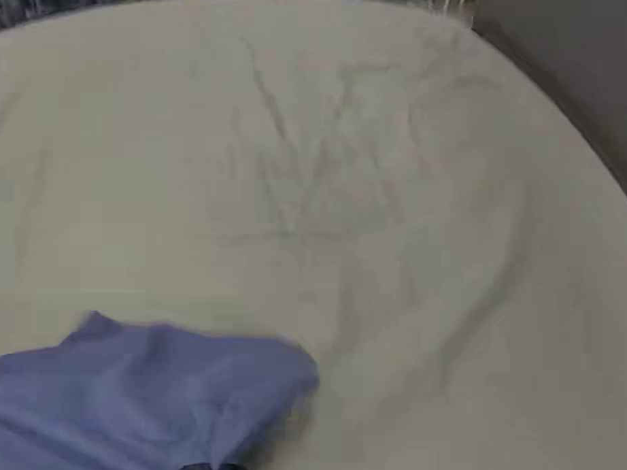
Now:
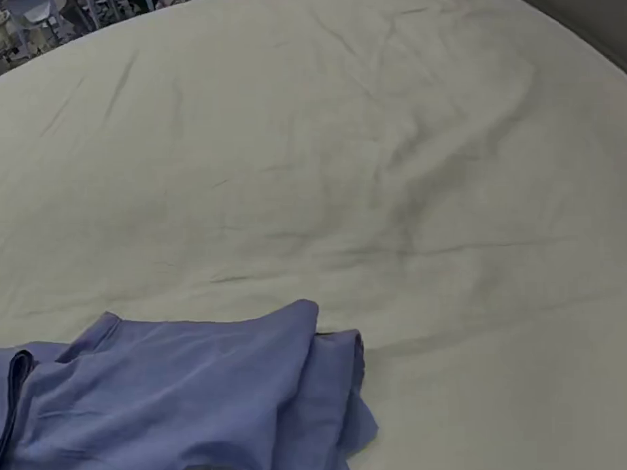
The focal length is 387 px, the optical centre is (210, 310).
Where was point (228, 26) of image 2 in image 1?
[134, 56]
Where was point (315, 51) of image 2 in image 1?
[219, 123]
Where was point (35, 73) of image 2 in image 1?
out of view
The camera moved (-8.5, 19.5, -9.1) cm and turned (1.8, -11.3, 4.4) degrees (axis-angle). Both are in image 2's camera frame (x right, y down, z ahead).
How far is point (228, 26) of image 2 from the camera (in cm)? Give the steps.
Match in image 1: (134, 56)
Lens distortion: too large to triangulate
Estimated depth ≈ 67.2 cm
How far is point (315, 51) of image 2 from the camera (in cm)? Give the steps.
Match in image 1: (219, 123)
Lens distortion: too large to triangulate
Estimated depth ≈ 49.8 cm
